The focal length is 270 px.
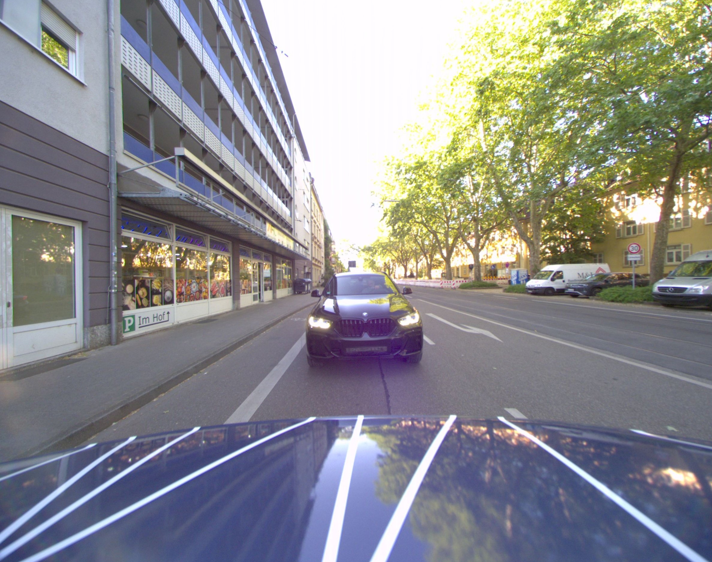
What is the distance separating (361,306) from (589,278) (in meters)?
20.6

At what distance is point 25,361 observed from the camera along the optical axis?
174 inches

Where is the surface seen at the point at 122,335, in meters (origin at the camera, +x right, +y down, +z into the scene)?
(-5.22, 1.23, 6.24)

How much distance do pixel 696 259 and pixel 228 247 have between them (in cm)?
2062

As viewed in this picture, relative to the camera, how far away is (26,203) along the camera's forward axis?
4328 millimetres

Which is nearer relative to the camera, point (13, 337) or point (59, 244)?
point (13, 337)

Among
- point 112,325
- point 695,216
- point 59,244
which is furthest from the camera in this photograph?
point 695,216

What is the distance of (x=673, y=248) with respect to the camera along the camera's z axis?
2326 cm

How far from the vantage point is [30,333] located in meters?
4.50

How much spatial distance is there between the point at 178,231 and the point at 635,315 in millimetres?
16435

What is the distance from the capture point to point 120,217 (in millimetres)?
6415

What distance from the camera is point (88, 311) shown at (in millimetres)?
5309

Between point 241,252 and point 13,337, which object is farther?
point 241,252

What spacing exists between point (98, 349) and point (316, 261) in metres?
36.5

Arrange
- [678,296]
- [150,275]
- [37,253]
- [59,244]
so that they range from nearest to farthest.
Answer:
1. [37,253]
2. [59,244]
3. [678,296]
4. [150,275]

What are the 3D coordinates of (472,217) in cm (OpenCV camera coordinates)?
(1480, -807, 3411)

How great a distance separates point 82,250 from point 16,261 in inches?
37.3

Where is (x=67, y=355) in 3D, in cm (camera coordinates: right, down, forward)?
(-518, 134, 503)

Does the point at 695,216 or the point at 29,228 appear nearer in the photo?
the point at 29,228

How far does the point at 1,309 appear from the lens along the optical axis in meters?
4.10

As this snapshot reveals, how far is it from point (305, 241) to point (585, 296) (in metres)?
26.0

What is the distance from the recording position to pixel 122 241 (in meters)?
6.25

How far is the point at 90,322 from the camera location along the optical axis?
5352mm
